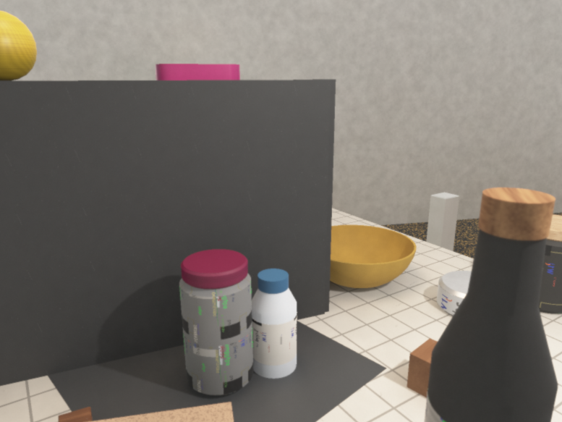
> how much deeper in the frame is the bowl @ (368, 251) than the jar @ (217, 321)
Approximately 32.5 centimeters.
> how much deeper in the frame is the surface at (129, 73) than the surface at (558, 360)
Approximately 221.7 centimeters.
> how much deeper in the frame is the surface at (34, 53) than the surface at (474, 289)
Approximately 25.1 centimeters.
